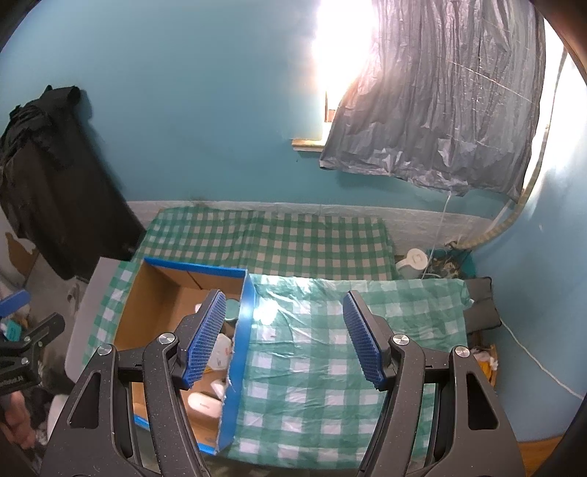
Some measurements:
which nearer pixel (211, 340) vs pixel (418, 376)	Pixel (418, 376).
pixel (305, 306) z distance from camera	17.2 inches.
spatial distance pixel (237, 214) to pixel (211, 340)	38.1 inches.
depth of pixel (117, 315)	16.8 inches.
